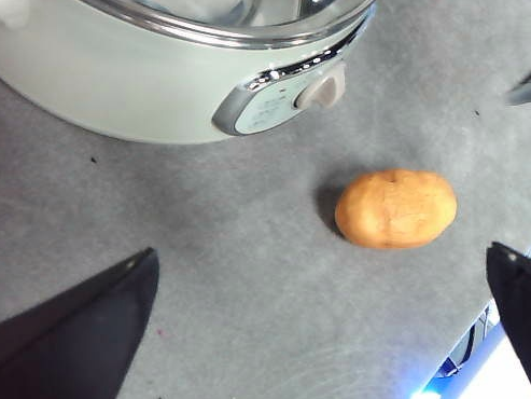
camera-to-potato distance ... 0.348 metres.
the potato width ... 0.060 metres.
